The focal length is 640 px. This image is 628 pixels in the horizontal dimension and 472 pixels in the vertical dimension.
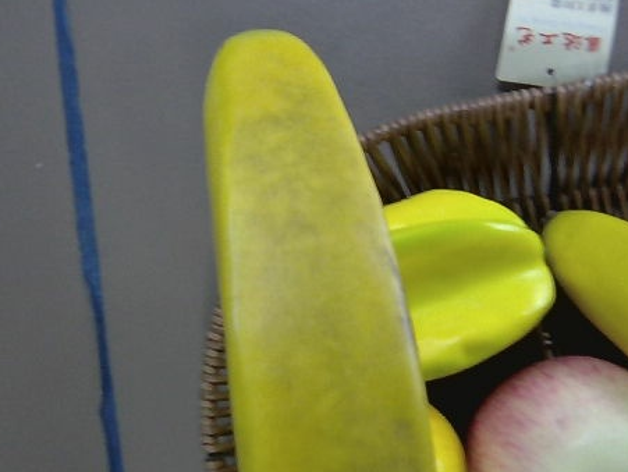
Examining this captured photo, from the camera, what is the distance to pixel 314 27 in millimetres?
304

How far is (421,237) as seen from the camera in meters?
0.215

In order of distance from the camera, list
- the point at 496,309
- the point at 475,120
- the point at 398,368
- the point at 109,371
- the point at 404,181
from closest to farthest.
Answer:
the point at 398,368, the point at 496,309, the point at 475,120, the point at 404,181, the point at 109,371

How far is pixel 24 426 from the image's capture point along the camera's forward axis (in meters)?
0.308

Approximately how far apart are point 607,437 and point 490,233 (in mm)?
69

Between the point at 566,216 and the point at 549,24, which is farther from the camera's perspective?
the point at 549,24

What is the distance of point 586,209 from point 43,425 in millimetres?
264

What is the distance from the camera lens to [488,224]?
0.218m

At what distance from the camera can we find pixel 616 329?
0.713ft

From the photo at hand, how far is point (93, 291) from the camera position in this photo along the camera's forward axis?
1.013 ft

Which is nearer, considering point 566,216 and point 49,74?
point 566,216

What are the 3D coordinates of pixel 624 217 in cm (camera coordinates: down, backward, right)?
(-0.7, -26.6, 12.3)

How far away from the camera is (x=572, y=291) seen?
0.234 metres

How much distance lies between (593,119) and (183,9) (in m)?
0.196

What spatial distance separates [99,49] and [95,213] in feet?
0.280

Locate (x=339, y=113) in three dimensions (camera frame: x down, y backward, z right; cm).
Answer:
(-2.5, -13.0, 0.5)

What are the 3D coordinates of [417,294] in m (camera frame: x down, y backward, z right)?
(0.019, -0.217, 0.034)

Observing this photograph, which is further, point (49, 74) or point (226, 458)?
point (49, 74)

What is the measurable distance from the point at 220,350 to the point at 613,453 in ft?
0.448

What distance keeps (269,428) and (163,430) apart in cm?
21.2

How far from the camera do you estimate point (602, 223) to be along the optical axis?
0.235 metres

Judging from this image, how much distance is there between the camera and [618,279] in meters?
0.217

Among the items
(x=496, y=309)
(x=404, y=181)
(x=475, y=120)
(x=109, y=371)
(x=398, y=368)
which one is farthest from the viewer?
(x=109, y=371)
